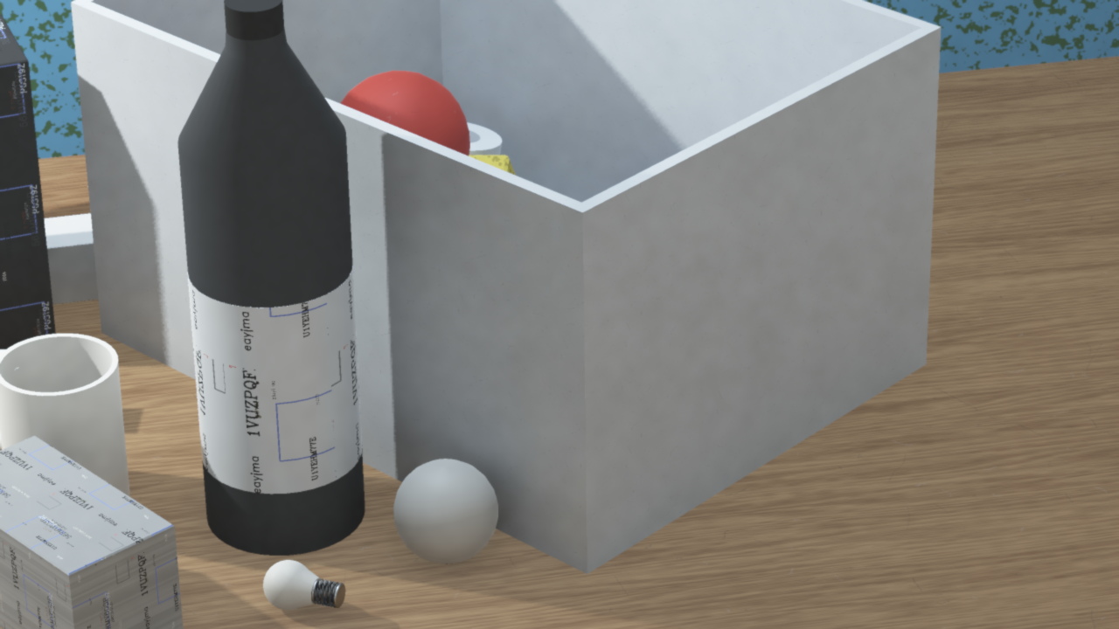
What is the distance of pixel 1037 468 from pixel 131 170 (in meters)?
0.551

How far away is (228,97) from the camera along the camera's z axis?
1744 millimetres

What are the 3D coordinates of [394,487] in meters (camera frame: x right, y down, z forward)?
(-0.093, 0.098, 1.914)

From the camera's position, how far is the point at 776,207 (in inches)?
73.03

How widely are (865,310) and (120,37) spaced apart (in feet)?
1.494

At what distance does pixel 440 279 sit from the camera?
1.827m

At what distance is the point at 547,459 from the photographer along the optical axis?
1.821 meters

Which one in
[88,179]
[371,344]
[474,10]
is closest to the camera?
[371,344]

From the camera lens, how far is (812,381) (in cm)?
193.9

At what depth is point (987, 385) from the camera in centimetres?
200.3

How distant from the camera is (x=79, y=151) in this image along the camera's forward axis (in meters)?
2.558

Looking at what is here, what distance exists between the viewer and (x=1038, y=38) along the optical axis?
8.743ft

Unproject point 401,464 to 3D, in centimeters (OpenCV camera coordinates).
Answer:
(-8.9, 8.4, 191.3)

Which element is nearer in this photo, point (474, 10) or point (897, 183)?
point (897, 183)

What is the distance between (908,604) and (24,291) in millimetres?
579

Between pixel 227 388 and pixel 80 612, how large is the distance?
0.499 feet

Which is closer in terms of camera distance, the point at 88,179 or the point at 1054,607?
the point at 1054,607
